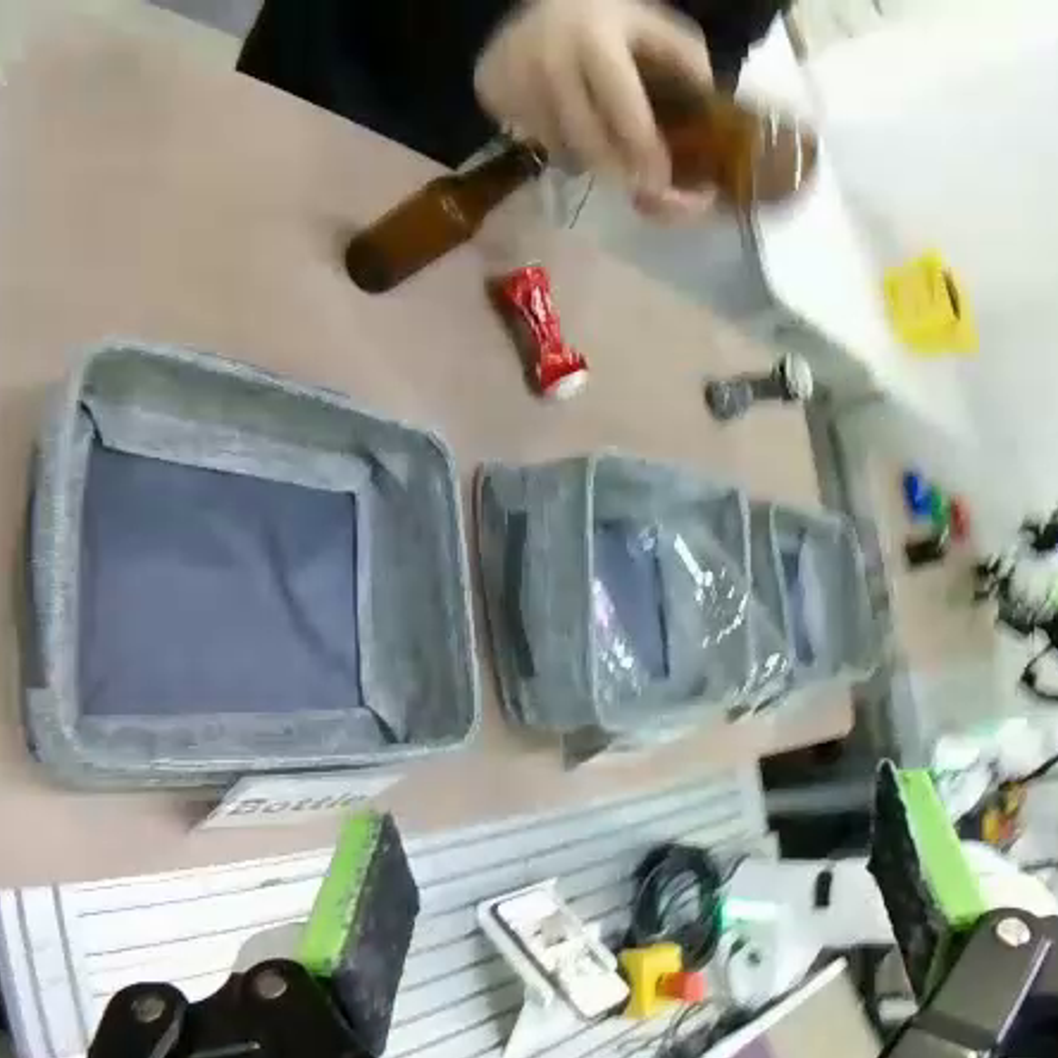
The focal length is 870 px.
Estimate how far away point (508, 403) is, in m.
0.774
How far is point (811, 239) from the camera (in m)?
1.690
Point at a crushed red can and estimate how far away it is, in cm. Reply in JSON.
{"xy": [558, 370], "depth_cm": 79.0}
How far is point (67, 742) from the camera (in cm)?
34.7
